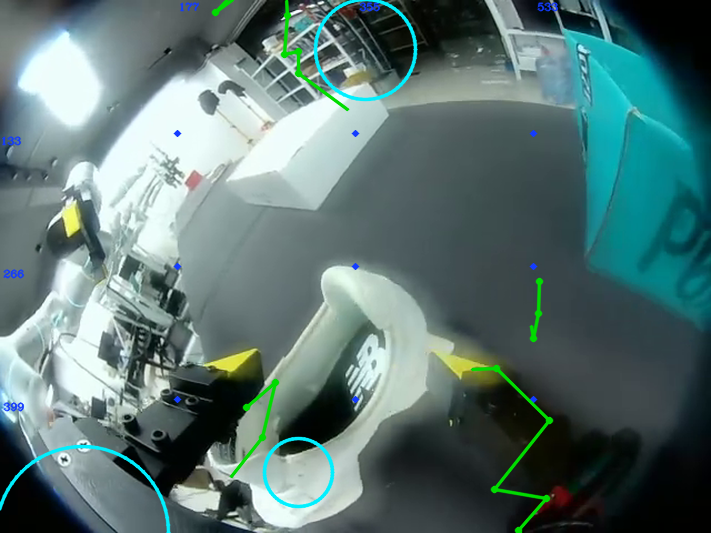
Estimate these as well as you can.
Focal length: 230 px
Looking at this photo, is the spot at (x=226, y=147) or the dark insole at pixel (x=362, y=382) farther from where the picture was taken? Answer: The spot at (x=226, y=147)
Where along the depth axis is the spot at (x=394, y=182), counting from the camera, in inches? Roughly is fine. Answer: 13 inches
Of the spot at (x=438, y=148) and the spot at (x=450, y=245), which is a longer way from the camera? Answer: The spot at (x=438, y=148)
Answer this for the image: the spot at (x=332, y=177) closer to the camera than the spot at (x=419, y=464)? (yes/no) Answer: No
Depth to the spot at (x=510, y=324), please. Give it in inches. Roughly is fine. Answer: 6 inches
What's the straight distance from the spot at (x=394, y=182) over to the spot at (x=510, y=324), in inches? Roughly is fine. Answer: 10 inches
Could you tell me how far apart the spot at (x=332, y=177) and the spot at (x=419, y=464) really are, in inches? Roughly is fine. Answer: 17 inches
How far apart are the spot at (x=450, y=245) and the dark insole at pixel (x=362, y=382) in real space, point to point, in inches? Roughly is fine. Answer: 6 inches
